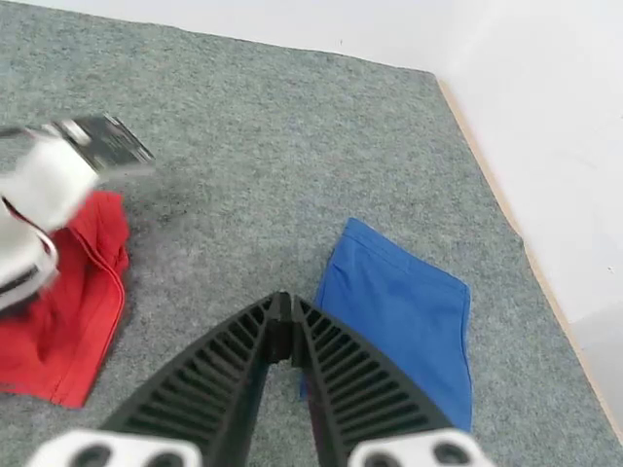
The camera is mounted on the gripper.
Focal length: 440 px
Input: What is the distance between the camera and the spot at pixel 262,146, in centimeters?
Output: 46.9 centimeters
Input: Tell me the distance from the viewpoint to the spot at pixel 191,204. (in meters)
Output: 0.402 meters
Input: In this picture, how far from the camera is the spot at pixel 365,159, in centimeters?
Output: 51.2 centimeters
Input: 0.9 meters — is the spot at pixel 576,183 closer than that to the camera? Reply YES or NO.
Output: YES
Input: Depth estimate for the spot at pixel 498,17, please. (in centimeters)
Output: 58.3 centimeters
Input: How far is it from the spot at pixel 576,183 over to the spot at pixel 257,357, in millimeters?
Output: 519 millimeters
